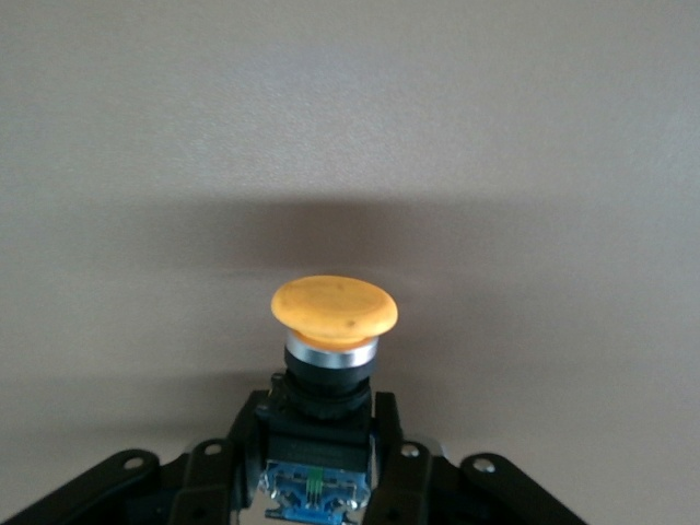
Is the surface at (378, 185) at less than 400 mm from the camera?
yes
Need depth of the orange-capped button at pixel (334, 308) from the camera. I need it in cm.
Roughly 12.9 cm from the viewpoint.
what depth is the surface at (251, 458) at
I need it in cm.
12.7 cm from the camera.
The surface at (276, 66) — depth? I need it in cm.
Around 15.7 cm.
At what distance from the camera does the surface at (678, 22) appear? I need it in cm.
16.1 cm.
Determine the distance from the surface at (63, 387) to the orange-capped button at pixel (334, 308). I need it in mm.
Approximately 130 mm.
